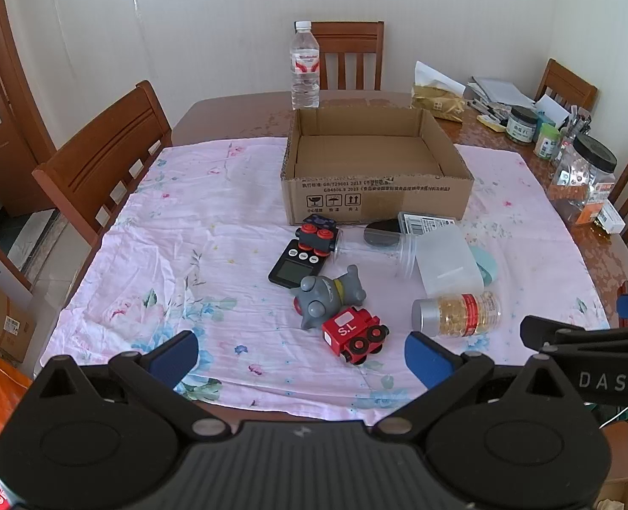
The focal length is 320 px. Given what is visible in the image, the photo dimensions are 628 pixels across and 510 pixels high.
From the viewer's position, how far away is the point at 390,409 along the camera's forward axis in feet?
0.865

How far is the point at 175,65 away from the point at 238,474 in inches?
65.69

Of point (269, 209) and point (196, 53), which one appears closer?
point (269, 209)

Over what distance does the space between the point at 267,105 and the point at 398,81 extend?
92.5 cm

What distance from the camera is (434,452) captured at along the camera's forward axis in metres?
0.049

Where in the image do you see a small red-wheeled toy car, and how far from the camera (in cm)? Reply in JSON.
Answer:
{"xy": [317, 235], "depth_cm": 36.5}

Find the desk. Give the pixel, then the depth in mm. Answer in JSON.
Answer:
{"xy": [229, 114], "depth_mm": 704}

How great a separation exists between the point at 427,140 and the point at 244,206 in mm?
352

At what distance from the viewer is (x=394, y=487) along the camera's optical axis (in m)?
0.042

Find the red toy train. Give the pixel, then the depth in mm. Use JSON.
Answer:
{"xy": [355, 335], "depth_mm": 291}

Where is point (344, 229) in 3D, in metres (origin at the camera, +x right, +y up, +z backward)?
(0.041, 0.034, -0.418)

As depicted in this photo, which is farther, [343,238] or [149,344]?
[343,238]

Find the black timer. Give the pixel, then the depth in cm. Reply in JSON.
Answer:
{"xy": [295, 263], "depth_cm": 37.5}

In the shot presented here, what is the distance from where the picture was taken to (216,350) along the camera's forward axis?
0.309m

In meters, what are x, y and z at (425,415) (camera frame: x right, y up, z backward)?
(0.026, -0.037, -0.063)

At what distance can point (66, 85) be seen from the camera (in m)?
1.191

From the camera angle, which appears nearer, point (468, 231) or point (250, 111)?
point (468, 231)

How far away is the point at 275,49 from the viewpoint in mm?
1218

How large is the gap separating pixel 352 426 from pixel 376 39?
57.74 inches

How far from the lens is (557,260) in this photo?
0.371 metres

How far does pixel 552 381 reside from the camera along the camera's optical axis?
67mm

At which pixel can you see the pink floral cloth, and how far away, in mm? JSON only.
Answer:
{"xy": [204, 237], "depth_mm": 415}

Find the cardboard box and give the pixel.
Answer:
(374,173)
